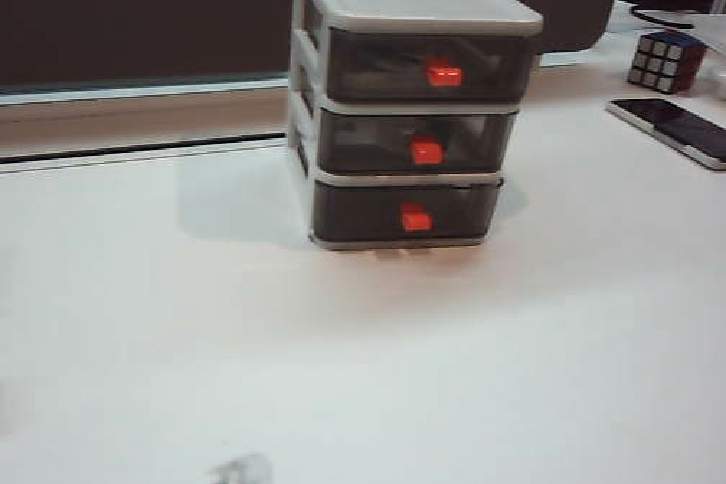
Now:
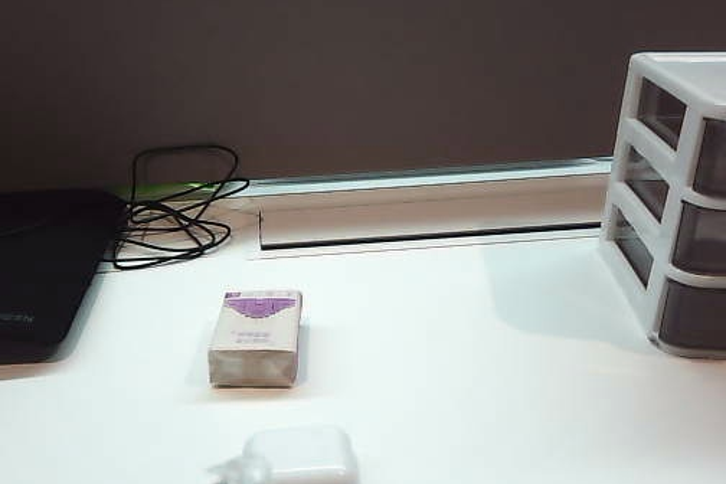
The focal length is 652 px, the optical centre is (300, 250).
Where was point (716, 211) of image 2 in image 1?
[350, 116]
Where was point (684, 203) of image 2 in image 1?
[323, 110]
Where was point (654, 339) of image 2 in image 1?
[311, 236]
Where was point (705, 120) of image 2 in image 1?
[331, 29]
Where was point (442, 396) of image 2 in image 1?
[105, 308]
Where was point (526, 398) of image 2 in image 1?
[187, 301]
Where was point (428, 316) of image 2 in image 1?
[108, 230]
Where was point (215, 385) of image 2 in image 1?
out of view
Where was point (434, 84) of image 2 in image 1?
out of view
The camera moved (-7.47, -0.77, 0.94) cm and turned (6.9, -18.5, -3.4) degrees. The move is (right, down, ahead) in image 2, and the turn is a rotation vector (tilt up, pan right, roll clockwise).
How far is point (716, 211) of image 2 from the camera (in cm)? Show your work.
Match in image 1: (350, 116)
Lens distortion: small
With the camera's turn undone = (350, 116) rotated by (-6.9, 18.5, 3.4) degrees = (579, 199)
Parallax in x = 579 - 716 = -137 px
Pixels from centre = 579 - 300 = 279 px
Depth = (focal length * move right - pixels from centre * move ahead) / parallax = (652 * (-7.47) - 279 * 0.94) / (-137) = (-4870.44 - 262.26) / (-137) = -5132.7 / (-137) = 37.5 cm
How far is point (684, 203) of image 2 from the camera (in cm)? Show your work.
Match in image 1: (323, 110)
Lens distortion: small
With the camera's turn undone = (323, 110) rotated by (-6.9, 18.5, 3.4) degrees = (548, 193)
Parallax in x = 548 - 684 = -136 px
Pixels from centre = 548 - 300 = 248 px
Depth = (focal length * move right - pixels from centre * move ahead) / parallax = (652 * (-7.47) - 248 * 0.94) / (-136) = (-4870.44 - 233.12) / (-136) = -5103.56 / (-136) = 37.5 cm
